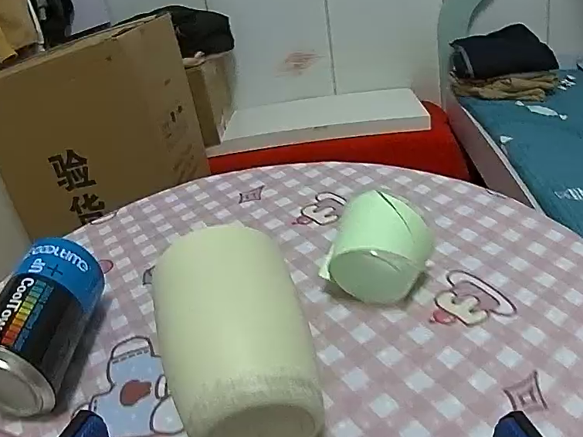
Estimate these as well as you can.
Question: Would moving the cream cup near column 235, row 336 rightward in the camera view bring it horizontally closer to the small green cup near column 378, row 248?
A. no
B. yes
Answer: B. yes

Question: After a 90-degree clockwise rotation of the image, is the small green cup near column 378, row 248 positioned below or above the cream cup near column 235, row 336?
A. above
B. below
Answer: B. below

